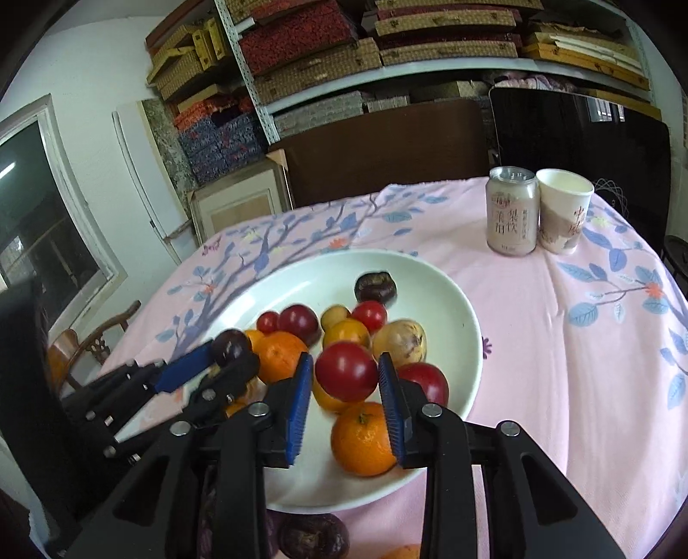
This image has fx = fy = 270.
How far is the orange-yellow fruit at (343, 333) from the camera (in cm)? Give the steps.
Real size ≈ 3.3 cm
Edges: (324, 333), (368, 333)
Apparent size = 368 - 324 = 44 px
Depth = focal length * real size / apparent size = 270 * 3.3 / 44 = 20.2 cm
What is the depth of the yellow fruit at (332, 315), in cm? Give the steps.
Real size ≈ 2.6 cm
Edges: (320, 324), (346, 307)
Apparent size = sqrt((346 - 320)^2 + (324 - 307)^2) = 31 px
Depth = focal length * real size / apparent size = 270 * 2.6 / 31 = 22.6 cm
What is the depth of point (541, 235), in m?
0.24
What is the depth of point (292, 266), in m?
0.30
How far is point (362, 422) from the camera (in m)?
0.13
